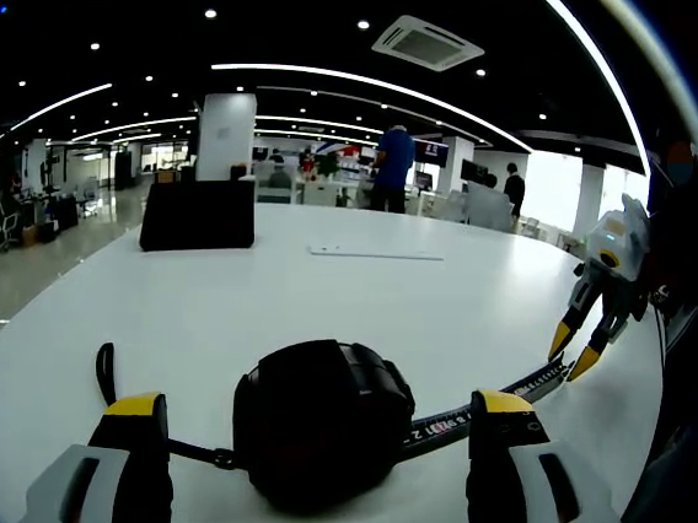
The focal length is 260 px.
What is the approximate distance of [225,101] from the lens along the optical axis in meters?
4.64

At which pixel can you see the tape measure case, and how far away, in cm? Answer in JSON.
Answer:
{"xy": [321, 438], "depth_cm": 8.0}

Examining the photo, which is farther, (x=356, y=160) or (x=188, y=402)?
(x=356, y=160)

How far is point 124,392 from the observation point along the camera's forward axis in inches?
4.83

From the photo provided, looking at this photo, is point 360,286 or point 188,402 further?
point 360,286

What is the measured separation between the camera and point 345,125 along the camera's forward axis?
5692 millimetres

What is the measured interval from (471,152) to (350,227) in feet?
23.36

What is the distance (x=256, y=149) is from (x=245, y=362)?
645.0 cm

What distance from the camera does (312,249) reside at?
495mm

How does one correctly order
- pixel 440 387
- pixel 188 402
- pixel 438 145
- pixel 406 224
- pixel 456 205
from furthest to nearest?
pixel 438 145 → pixel 456 205 → pixel 406 224 → pixel 440 387 → pixel 188 402

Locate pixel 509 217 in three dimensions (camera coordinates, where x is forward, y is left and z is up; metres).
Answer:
(1.622, -1.165, 0.323)

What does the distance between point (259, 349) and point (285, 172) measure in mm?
2941

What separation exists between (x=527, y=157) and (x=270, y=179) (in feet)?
20.09

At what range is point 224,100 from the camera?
15.136 ft

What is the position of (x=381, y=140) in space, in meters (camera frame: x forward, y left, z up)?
(2.946, -0.414, 1.479)

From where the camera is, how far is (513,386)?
0.606 ft

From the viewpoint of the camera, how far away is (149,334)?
0.19 m

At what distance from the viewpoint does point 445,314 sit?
12.70 inches
